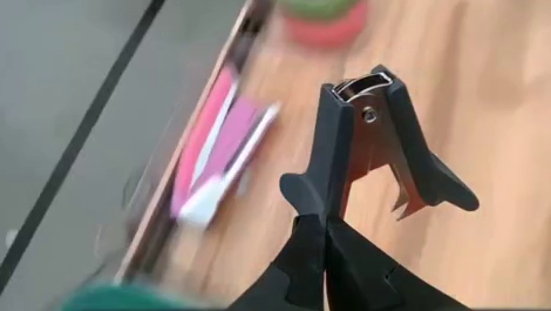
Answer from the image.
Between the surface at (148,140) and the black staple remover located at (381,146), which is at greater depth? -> the surface at (148,140)
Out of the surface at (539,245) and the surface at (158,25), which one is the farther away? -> the surface at (158,25)
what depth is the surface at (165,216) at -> 0.439 m
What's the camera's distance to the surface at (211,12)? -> 1.771 m
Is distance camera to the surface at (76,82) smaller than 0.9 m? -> no
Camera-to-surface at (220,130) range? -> 0.425 m
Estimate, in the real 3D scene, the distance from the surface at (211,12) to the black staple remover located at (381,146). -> 1.798 m
